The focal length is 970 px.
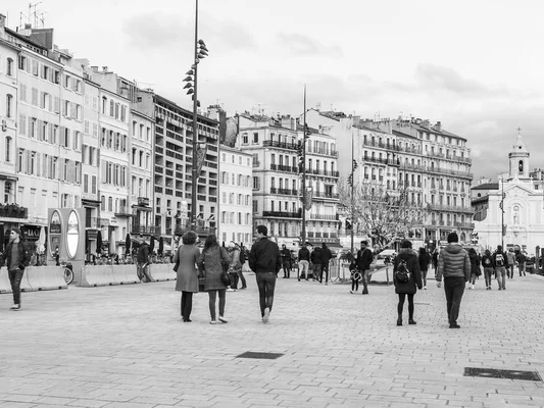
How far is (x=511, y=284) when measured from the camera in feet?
146

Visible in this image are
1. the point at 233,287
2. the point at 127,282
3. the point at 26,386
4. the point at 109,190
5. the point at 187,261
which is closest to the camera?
the point at 26,386

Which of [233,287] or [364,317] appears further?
[233,287]

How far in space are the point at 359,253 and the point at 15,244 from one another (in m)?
12.8

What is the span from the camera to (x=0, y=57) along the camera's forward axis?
60214 mm

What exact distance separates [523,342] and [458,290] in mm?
2621

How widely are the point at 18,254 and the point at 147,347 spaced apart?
27.5 ft

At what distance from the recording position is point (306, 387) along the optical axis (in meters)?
9.53

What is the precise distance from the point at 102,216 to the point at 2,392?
69.0 m

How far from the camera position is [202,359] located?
1165cm

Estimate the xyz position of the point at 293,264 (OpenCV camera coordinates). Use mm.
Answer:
(1580, 4478, 71310)

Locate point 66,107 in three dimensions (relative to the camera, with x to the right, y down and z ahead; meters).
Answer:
(-14.85, -6.98, 70.02)

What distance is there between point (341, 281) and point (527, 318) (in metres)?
21.4

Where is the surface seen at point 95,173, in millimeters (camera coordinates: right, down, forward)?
(-13760, -2346, 75397)

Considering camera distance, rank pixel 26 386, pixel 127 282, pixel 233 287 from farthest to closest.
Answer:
pixel 127 282 → pixel 233 287 → pixel 26 386

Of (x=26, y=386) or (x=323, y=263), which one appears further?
(x=323, y=263)

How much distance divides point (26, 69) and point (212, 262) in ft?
164

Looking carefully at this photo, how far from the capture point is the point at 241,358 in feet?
38.9

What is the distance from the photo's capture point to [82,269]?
111 feet

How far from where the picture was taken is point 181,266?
17424 millimetres

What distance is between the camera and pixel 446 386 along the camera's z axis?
978 cm

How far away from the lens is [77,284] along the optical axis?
33917 mm

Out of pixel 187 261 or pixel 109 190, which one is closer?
pixel 187 261
